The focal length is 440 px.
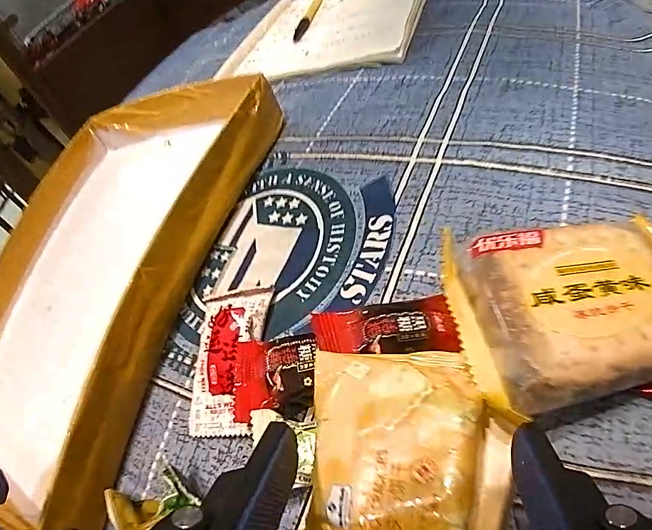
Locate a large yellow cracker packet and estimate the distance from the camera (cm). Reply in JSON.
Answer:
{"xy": [587, 319], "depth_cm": 11.8}

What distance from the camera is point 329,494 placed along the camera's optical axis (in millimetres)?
111

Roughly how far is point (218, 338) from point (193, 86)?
0.209m

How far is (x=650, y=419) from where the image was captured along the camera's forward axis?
11.9cm

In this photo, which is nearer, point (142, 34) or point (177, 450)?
point (177, 450)

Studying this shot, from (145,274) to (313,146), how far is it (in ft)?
0.425

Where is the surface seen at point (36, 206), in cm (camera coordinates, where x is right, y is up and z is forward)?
(-26.9, 6.1, 34.0)

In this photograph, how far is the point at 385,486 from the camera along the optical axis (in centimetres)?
10.8

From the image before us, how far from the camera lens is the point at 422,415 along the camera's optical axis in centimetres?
11.8

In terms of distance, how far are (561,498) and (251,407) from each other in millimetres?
122

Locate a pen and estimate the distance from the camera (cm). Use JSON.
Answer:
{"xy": [311, 14], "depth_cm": 40.5}

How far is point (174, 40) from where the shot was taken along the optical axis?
1.202m

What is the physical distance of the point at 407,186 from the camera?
223 mm

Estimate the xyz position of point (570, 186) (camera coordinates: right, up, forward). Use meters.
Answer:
(0.117, 0.042, 0.188)

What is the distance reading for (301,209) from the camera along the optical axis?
0.796 feet

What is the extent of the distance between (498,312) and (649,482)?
85 millimetres

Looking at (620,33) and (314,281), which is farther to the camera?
(620,33)

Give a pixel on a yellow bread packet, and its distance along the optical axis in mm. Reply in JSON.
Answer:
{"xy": [402, 461], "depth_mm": 111}

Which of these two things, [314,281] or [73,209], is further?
[73,209]

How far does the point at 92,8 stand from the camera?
1047 millimetres
